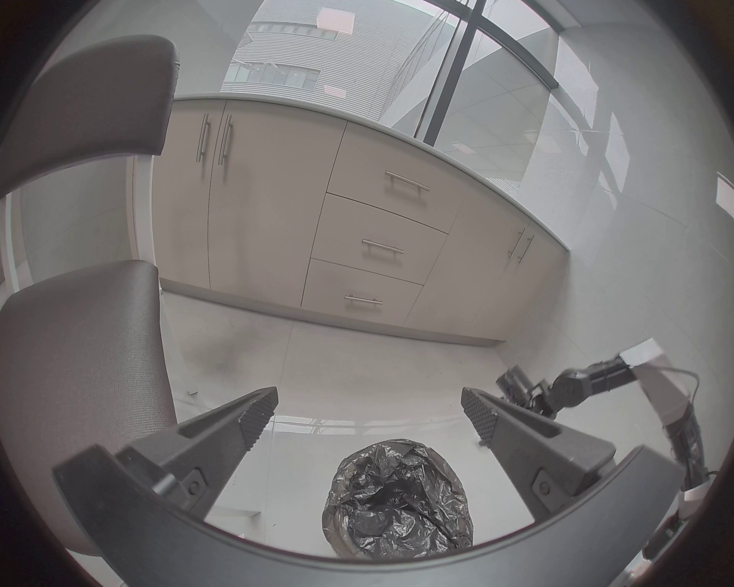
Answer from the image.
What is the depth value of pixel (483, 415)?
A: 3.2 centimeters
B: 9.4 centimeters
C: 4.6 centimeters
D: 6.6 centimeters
D: 6.6 centimeters
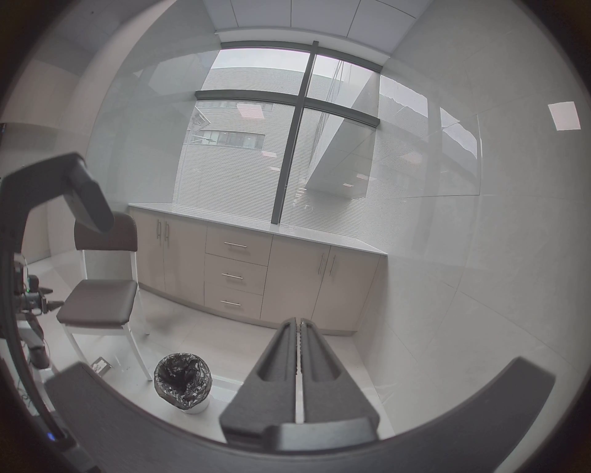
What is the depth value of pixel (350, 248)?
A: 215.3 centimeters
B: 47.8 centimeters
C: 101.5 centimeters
C: 101.5 centimeters
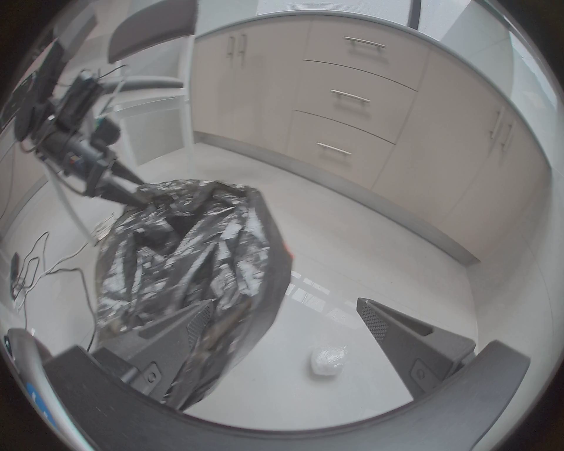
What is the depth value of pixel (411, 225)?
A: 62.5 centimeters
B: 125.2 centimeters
A: 62.5 centimeters
